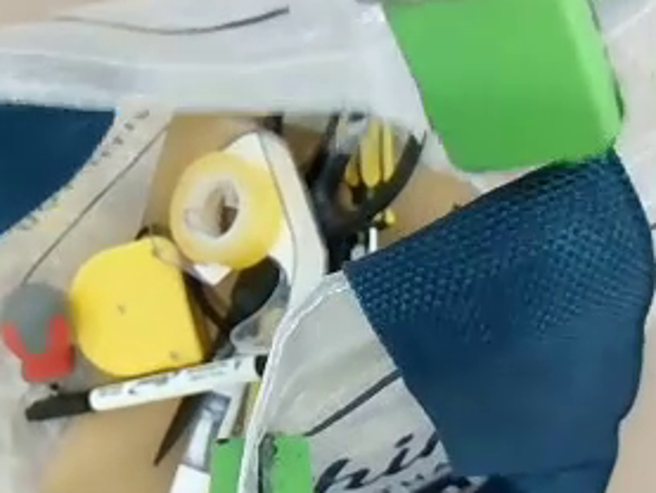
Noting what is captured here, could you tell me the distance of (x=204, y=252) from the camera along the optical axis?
330 mm

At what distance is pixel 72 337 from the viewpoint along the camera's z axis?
34.9 centimetres

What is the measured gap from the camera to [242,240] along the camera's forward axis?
0.327 meters

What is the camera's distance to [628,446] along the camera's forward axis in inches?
13.84

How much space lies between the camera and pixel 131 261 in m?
0.333

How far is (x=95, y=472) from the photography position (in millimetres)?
342

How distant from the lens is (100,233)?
39.5 centimetres

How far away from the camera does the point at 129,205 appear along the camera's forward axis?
39.7cm
